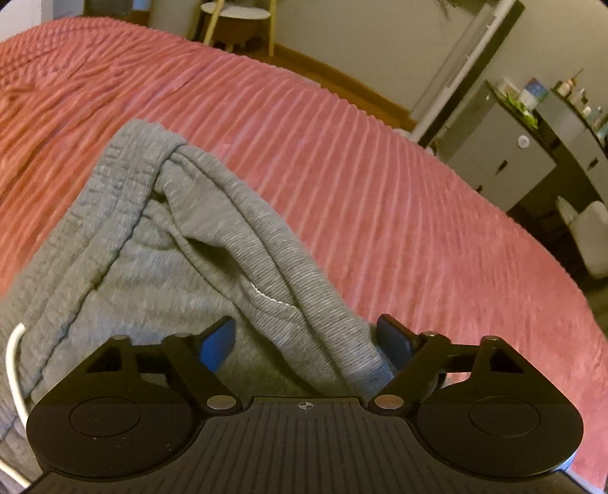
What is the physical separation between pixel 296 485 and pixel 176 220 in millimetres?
150

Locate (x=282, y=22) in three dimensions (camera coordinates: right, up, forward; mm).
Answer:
(-138, 1335, 1239)

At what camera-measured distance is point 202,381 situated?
0.223ft

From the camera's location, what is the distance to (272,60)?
1.388 meters

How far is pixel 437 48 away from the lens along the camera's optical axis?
40.44 inches

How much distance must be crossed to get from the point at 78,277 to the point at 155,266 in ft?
0.166

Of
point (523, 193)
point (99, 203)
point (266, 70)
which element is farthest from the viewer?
point (523, 193)

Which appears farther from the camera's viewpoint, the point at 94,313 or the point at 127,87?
the point at 127,87

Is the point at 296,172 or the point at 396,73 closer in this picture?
the point at 296,172

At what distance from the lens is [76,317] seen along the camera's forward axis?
4.66 inches

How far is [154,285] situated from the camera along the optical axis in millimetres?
146

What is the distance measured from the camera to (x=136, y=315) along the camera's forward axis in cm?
13.4

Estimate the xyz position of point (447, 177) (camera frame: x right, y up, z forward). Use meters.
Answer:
(0.173, 0.093, 0.309)

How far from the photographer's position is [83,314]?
0.396ft

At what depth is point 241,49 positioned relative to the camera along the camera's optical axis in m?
1.318

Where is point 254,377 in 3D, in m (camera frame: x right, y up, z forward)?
(-0.028, -0.067, 0.142)

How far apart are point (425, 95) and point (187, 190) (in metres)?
1.456

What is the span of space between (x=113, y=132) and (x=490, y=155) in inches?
48.93

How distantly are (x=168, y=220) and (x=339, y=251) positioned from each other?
11.6cm

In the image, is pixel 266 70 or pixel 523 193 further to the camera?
pixel 523 193

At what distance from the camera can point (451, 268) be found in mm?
229

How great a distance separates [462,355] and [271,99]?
272 millimetres

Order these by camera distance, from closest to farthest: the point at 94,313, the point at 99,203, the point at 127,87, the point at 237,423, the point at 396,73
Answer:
1. the point at 237,423
2. the point at 94,313
3. the point at 99,203
4. the point at 127,87
5. the point at 396,73
